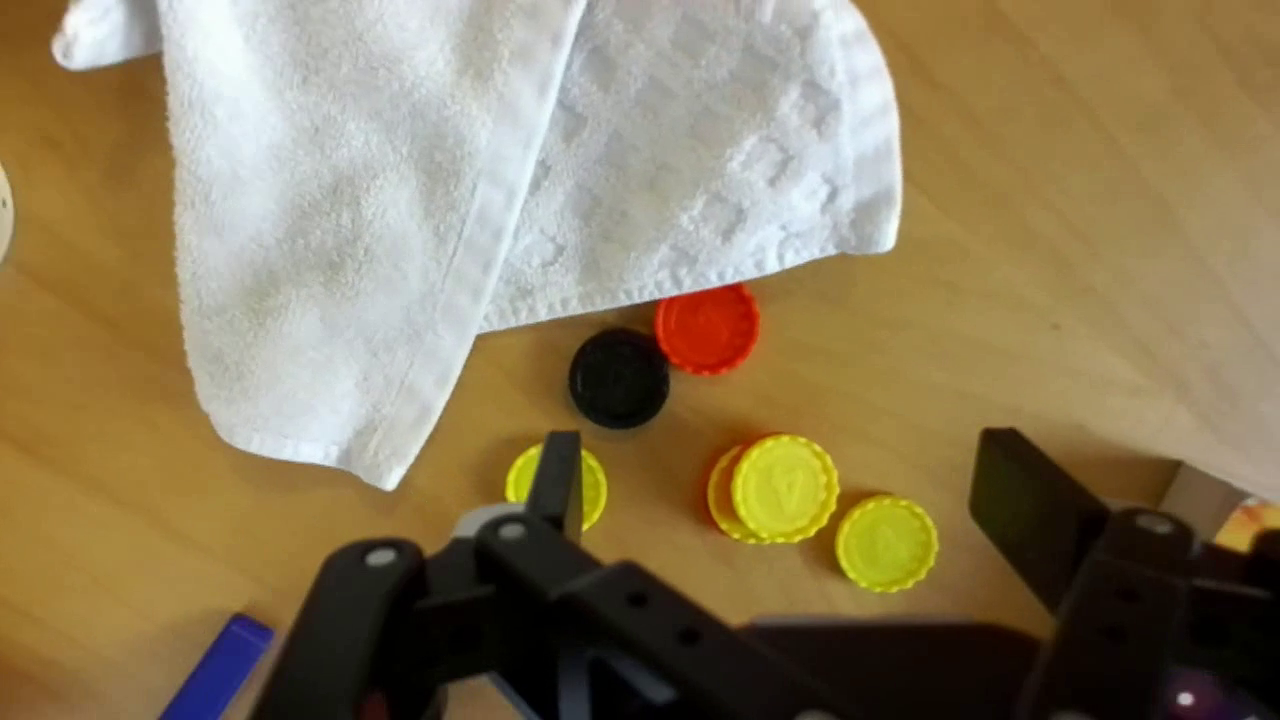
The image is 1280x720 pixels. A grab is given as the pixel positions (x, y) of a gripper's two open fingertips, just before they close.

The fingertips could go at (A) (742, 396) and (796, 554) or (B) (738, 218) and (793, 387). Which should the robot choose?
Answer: A

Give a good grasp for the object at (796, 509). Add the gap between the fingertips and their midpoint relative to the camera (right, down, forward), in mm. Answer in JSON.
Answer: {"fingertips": [[735, 400], [797, 552]], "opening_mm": 53, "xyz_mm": [38, 35, 229]}

